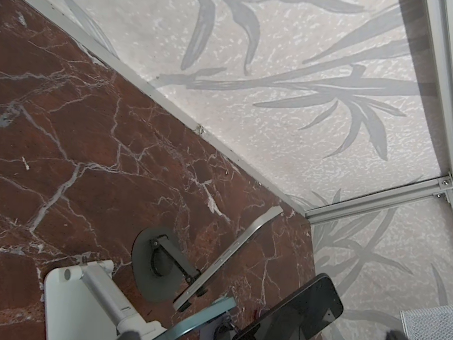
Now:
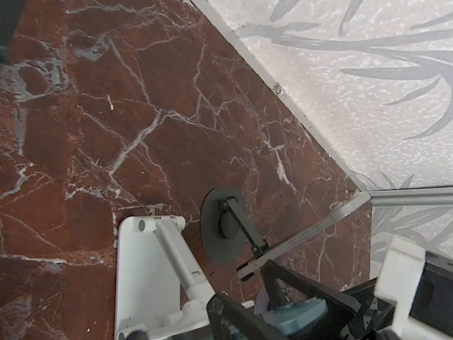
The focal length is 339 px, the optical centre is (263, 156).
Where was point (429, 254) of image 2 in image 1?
moved
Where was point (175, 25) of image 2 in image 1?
[87, 84]
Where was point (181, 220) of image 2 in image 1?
[109, 264]
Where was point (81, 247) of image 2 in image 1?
[5, 306]
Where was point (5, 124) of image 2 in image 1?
out of view
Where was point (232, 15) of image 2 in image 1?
[145, 69]
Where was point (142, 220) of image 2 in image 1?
[67, 270]
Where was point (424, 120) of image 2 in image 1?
[335, 138]
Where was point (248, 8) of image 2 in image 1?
[158, 61]
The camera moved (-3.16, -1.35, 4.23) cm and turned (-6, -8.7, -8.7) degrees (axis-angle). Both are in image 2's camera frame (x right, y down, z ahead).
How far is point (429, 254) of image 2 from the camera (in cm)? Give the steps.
In image 1: it moved, so can't triangulate
Depth ≈ 18.3 cm
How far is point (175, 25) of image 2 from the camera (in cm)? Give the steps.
In image 1: (87, 84)
Lens distortion: small, but non-square pixels can throw off triangulation
Depth ≈ 36.2 cm
